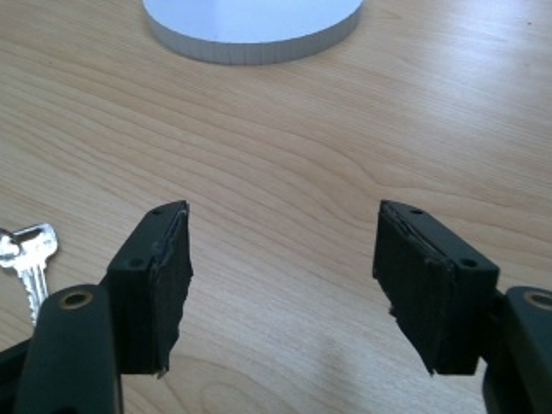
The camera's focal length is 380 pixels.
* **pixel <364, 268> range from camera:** 0.16 meters
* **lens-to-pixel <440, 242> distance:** 0.08 meters
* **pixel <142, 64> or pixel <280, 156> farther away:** Pixel <142, 64>
